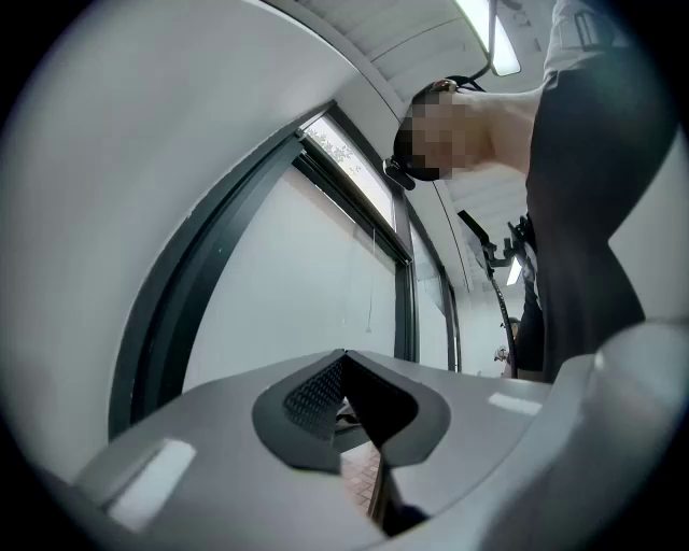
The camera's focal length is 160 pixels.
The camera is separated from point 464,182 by 60 in.
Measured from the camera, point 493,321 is 101 in away.
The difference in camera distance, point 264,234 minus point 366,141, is -29 in.
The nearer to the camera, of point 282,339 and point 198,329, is point 198,329.
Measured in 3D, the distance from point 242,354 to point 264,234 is 12 in.
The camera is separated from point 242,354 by 12 in.
